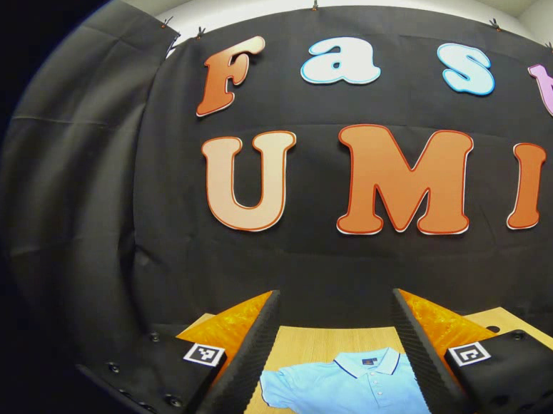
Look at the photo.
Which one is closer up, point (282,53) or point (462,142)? point (462,142)
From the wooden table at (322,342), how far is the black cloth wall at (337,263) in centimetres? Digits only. 28.8
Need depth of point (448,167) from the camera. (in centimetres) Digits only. 46.2
